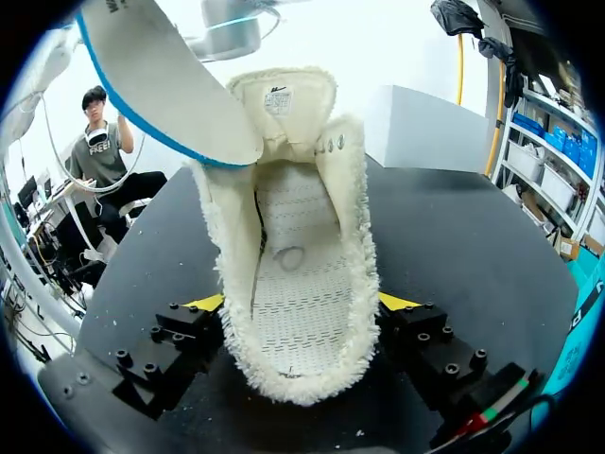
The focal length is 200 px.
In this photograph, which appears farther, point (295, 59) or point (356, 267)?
point (295, 59)

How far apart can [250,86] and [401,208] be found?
20.3 centimetres

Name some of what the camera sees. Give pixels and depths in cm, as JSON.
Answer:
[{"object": "tongue", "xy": [285, 98], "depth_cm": 14.5}]

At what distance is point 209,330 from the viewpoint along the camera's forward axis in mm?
71

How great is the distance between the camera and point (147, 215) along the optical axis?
21.4 cm

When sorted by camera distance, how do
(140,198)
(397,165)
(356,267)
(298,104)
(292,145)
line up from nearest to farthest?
(356,267), (298,104), (292,145), (397,165), (140,198)

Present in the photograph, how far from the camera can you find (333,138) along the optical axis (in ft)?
0.413

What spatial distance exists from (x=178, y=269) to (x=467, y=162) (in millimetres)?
533

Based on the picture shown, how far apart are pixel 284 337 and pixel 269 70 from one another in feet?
0.651

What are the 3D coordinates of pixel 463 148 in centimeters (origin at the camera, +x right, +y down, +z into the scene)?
(33.4, -16.1, 29.3)

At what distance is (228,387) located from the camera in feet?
0.249

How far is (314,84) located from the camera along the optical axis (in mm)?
133

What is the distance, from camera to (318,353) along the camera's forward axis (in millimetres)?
89

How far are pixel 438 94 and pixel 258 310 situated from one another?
199.5 centimetres

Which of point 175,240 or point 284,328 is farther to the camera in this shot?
point 175,240

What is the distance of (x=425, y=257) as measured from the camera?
150mm

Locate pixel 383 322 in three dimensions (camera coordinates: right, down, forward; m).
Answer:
(0.039, 0.047, 0.083)

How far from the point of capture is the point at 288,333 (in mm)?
98
